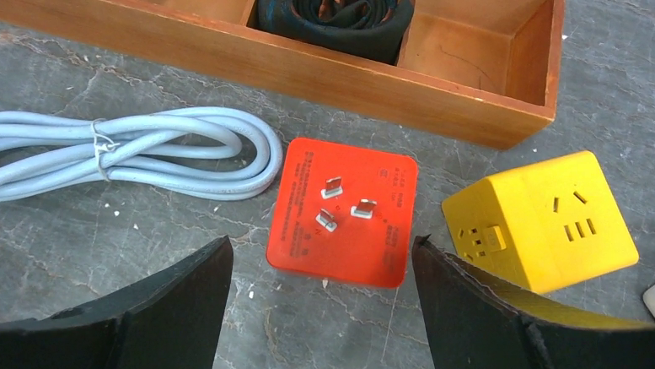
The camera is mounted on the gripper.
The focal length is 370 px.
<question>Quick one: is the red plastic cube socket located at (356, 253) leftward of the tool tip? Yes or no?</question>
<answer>no</answer>
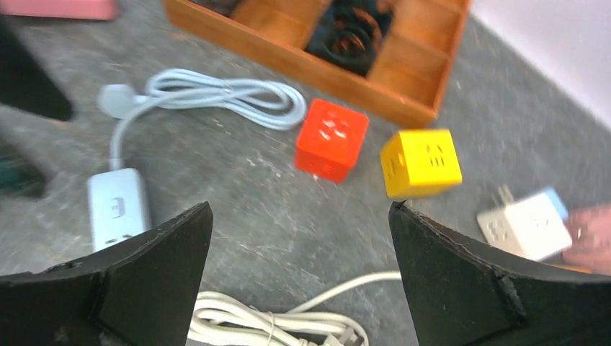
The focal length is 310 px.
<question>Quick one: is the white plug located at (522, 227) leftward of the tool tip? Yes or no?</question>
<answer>no</answer>
